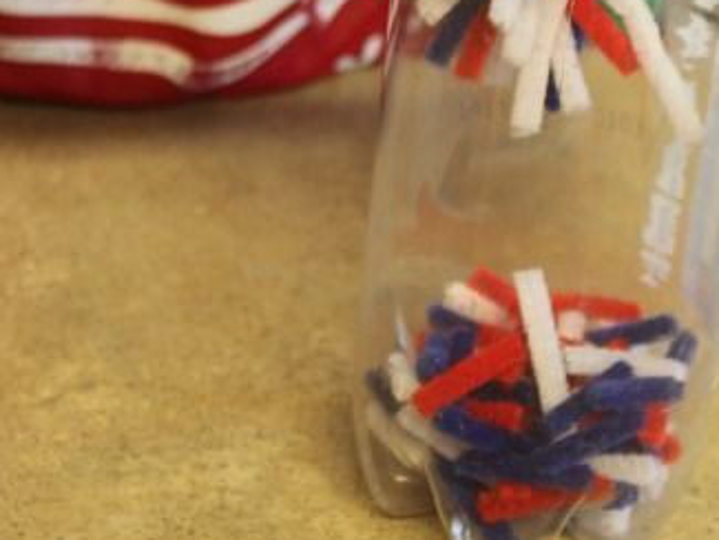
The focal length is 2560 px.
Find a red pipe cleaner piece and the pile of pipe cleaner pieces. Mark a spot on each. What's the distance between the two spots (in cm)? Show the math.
Red pipe cleaner piece: pixel (534, 499), depth ≈ 71.8 cm
Pile of pipe cleaner pieces: pixel (534, 410), depth ≈ 70.9 cm
Offset across the image ≈ 2.6 cm
Depth offset = 71.8 − 70.9 = 0.9 cm
Distance = √(offset across the image² + depth offset²) = √(2.6² + 0.9²) = 2.8 cm
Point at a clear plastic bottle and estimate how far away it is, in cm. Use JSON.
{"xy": [576, 71], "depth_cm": 71.6}
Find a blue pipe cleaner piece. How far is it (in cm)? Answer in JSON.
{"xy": [633, 392], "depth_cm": 71.2}
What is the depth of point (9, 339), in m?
0.796
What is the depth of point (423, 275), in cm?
75.9
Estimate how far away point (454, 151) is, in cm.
76.1
